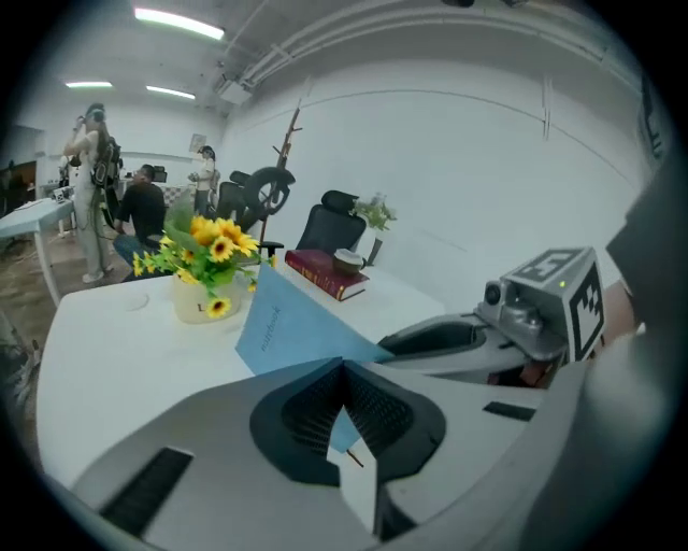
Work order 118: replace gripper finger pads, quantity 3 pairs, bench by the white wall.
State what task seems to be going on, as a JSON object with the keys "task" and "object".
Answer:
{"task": "handling a notebook with grippers over a table", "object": "blue notebook"}
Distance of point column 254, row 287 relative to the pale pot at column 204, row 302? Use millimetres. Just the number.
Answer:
101
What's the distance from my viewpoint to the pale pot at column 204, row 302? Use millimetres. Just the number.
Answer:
212
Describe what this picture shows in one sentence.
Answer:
A fisheye view from a gripper shows a white table with a blue notebook, a pot of yellow flowers and a thick red book with a cup on it, while people stand and sit in the room behind.
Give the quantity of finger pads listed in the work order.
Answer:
3 pairs
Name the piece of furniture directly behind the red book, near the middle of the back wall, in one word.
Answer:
Chair
